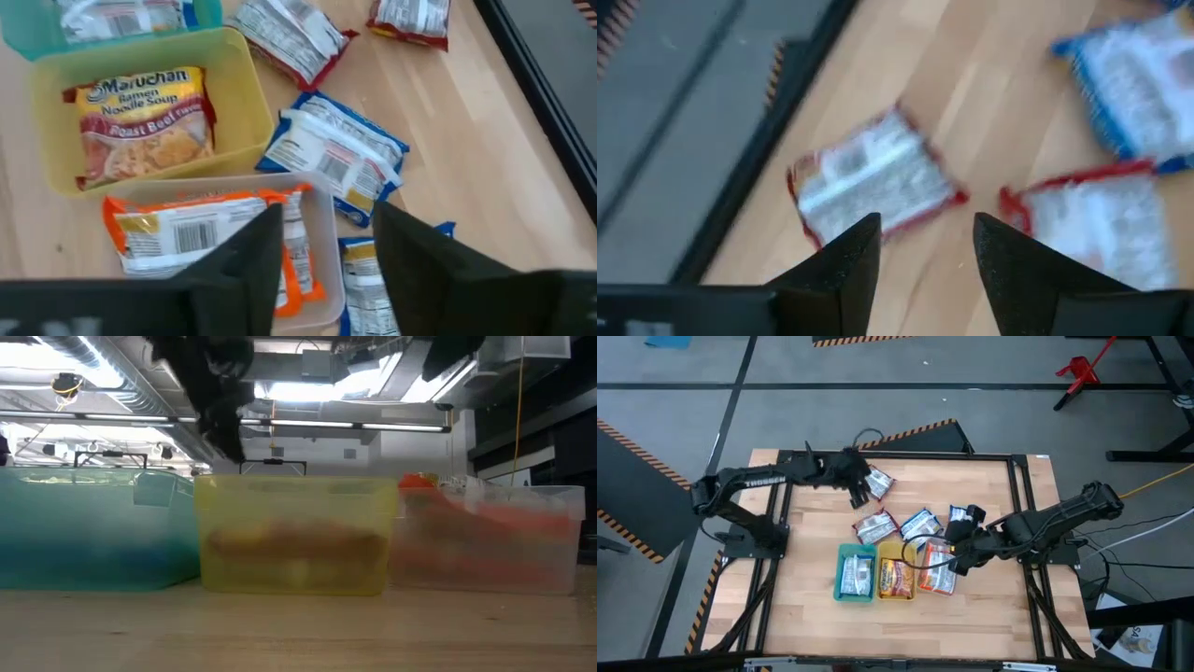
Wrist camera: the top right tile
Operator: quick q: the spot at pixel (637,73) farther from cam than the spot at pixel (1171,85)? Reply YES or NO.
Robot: YES.
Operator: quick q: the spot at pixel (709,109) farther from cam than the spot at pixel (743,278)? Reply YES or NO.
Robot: YES.
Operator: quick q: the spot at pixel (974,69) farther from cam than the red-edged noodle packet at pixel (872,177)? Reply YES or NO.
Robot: YES.
